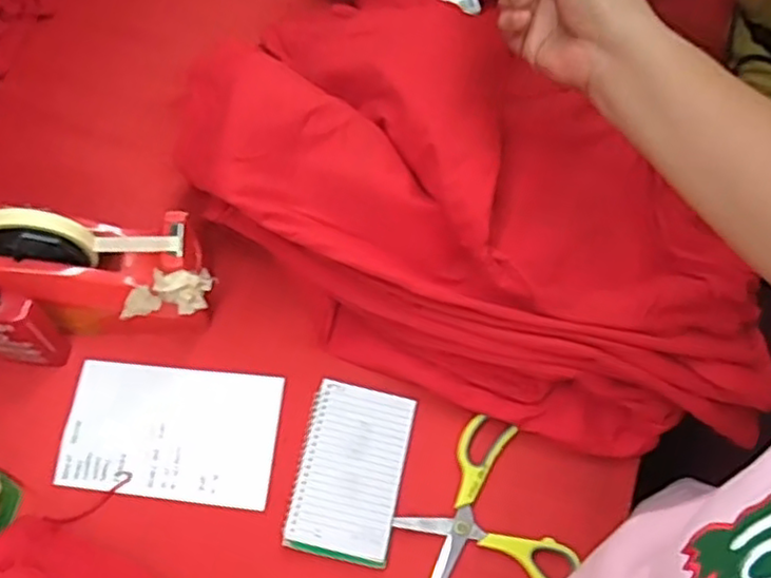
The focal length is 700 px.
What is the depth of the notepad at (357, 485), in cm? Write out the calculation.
Edges: (371, 388), (331, 558)
Actual span ≈ 14.0 cm
Apparent span = √((371 − 331)² + (558 − 388)²) = 175 px
Distance from the camera = focal length × actual span ÷ apparent span = 700 × 14.0 ÷ 175 = 56.0 cm
